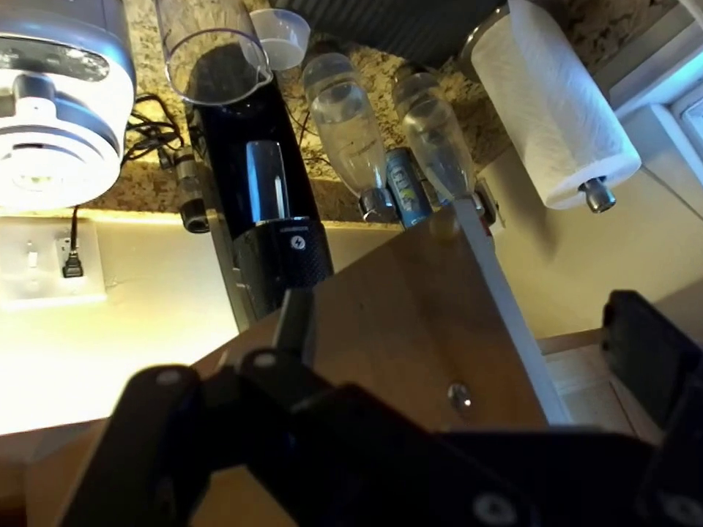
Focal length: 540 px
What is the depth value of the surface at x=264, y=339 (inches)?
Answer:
9.0 inches.
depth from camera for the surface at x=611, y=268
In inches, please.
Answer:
35.8 inches.
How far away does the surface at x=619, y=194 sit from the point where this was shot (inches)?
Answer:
35.2 inches.
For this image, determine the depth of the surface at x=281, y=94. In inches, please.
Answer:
32.3 inches.
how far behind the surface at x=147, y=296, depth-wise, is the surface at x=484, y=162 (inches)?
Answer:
11.5 inches.
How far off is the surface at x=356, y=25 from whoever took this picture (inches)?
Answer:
30.5 inches.
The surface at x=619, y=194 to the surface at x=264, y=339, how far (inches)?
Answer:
33.0 inches.
